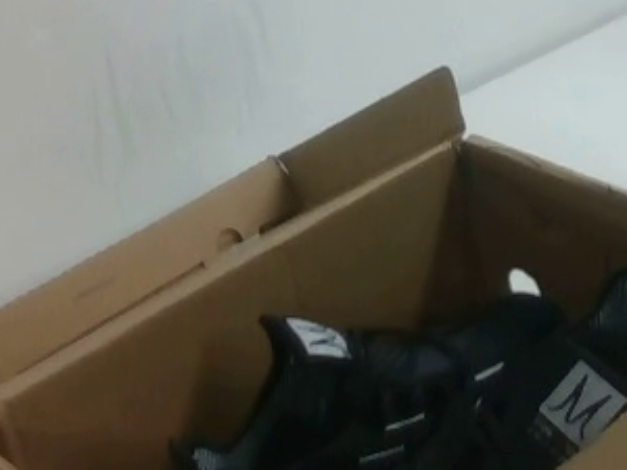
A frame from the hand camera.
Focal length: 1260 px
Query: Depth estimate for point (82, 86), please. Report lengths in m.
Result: 0.837 metres.
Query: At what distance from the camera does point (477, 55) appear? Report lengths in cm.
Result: 104.0 centimetres.
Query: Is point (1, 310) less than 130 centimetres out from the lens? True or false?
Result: True.
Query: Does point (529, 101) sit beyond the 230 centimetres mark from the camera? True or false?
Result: False.
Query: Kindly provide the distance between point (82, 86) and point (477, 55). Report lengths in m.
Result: 0.355 metres.
